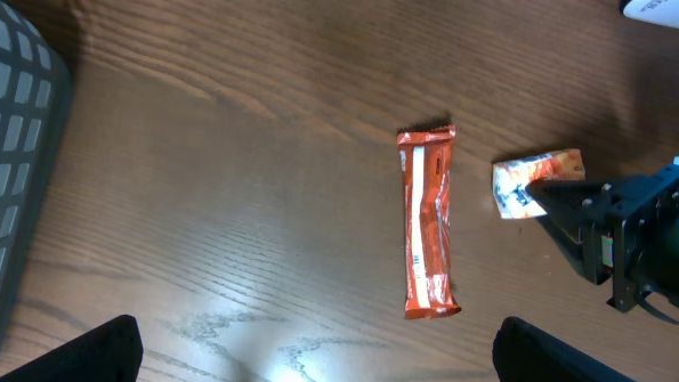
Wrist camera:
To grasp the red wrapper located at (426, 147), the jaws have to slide right.
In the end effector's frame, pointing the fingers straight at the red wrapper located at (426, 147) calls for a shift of 101 millimeters right and 30 millimeters down.
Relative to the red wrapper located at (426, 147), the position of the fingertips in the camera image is lower.
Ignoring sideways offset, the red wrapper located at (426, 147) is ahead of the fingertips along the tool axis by 260 millimeters.
